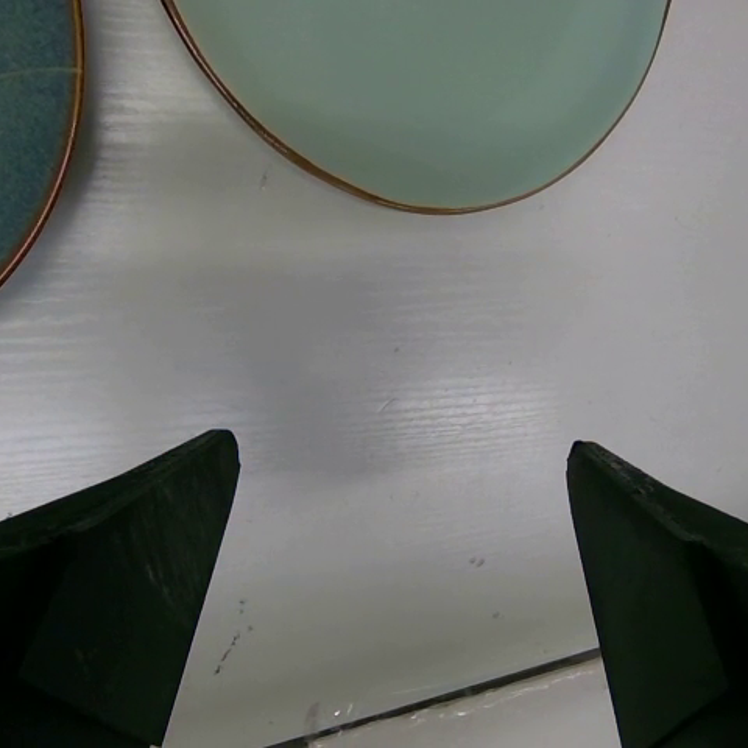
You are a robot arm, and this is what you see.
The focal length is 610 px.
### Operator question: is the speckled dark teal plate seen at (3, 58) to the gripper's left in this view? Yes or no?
yes

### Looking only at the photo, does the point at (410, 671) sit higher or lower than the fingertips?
In the photo, the point at (410, 671) appears lower than the fingertips.

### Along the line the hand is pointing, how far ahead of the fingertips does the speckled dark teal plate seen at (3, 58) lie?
I'd say 3.7 inches.

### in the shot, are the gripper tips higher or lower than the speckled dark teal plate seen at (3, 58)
In the shot, the gripper tips appear lower than the speckled dark teal plate seen at (3, 58).

